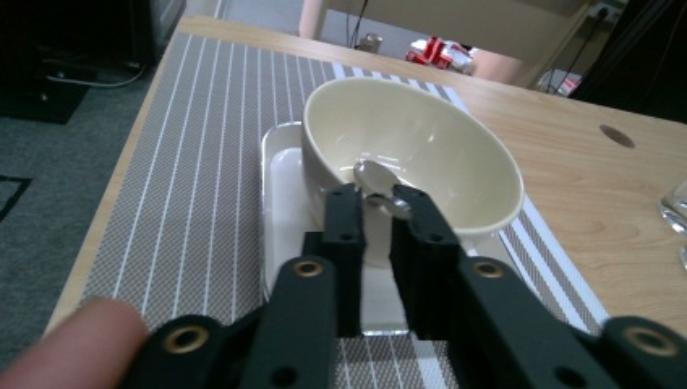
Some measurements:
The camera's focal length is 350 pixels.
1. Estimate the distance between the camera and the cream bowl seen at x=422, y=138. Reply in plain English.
The z-distance from the camera to the cream bowl seen at x=422, y=138 is 232 millimeters.
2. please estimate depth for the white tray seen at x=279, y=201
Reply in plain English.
The camera sees the white tray seen at x=279, y=201 at a depth of 218 millimeters.
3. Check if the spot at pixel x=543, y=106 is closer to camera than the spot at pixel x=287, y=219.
no
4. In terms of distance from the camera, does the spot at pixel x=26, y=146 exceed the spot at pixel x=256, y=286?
yes
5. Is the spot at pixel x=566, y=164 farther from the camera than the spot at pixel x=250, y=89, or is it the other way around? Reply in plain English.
Measured from the camera, the farther of the spot at pixel x=566, y=164 and the spot at pixel x=250, y=89 is the spot at pixel x=566, y=164.
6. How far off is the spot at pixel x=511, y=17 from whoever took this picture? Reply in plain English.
The scene depth at the spot at pixel x=511, y=17 is 1598 millimeters.
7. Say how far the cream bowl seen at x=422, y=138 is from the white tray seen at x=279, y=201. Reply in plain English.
As the crow flies, the cream bowl seen at x=422, y=138 to the white tray seen at x=279, y=201 is 101 millimeters.
